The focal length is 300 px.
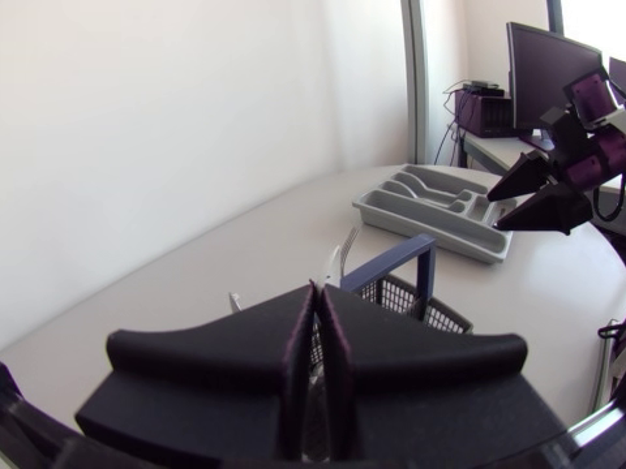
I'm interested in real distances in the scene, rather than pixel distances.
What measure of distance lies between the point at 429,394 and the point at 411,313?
0.30 meters

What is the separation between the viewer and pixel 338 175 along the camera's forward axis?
95.5cm

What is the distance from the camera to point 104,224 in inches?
21.89

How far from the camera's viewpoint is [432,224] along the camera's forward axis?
632 mm

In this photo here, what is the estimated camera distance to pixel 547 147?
983 millimetres

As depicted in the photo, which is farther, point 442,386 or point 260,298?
point 260,298

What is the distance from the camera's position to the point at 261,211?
806 mm

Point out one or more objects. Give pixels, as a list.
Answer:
- blue-handled basket (414,282)

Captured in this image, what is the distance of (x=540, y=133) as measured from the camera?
113.5 cm

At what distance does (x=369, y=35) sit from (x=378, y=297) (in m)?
1.02

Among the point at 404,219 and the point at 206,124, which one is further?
the point at 206,124

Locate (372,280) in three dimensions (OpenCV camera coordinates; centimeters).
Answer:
(4.6, 3.7, 22.6)

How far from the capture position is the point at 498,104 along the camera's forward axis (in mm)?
1058

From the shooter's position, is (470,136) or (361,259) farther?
(470,136)

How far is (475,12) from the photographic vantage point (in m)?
1.37

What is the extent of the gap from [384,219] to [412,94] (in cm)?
51.1

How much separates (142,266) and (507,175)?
76.8 cm

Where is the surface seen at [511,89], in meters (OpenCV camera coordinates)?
(0.797, -0.564, 0.877)
